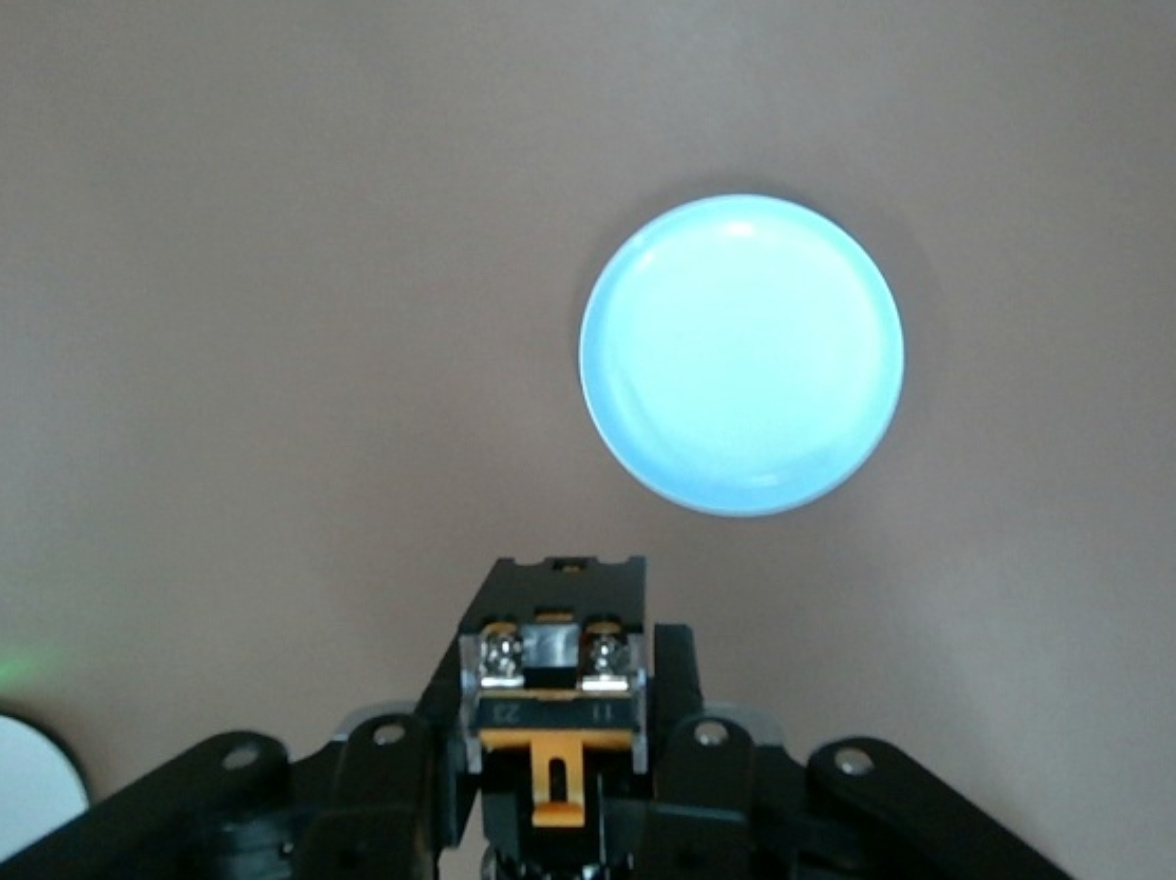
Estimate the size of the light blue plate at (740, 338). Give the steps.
Real size ~ 18.6 cm
Edge pixels: (628, 469), (855, 242)
Apparent size = sqrt((855 - 628)**2 + (469 - 242)**2) = 321 px
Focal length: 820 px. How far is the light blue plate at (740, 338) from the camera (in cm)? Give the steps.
Distance from the camera = focal length * real size / apparent size = 820 * 18.6 / 321 = 47.5 cm
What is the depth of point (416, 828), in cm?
9.1
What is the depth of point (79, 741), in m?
0.579
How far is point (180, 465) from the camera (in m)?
0.540
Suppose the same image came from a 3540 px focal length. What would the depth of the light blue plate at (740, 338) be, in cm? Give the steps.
Distance from the camera = focal length * real size / apparent size = 3540 * 18.6 / 321 = 205.1 cm
